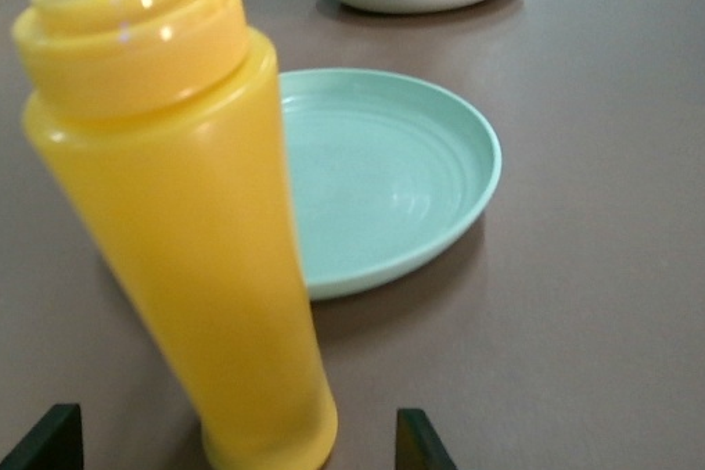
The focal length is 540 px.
Project the fingertip-to-plate at (394, 160) vector onto the approach axis: how long is it?
140 millimetres.

From the wrist cam's point of view, where is the yellow squeeze bottle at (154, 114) relative to the gripper's aim, horizontally and vertically?
Left by 9 millimetres and up by 86 millimetres.

The gripper should point straight at the plate at (394, 160). How far must it move in each in-plane direction?
Right by 75 millimetres and up by 79 millimetres.

Looking at this photo, what's the depth of the yellow squeeze bottle?
84 millimetres.

